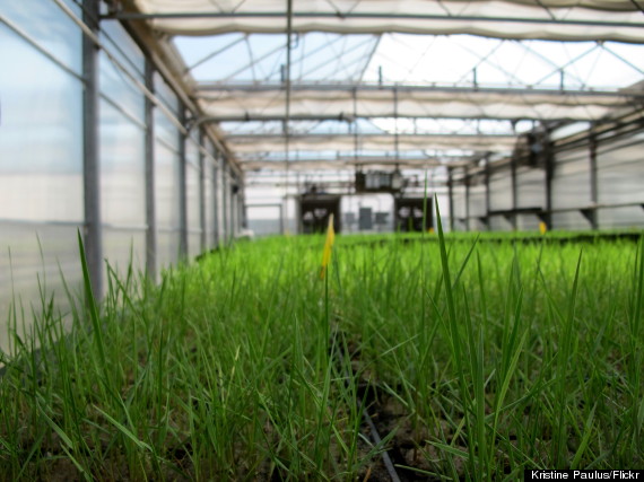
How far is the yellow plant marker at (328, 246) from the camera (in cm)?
100.4
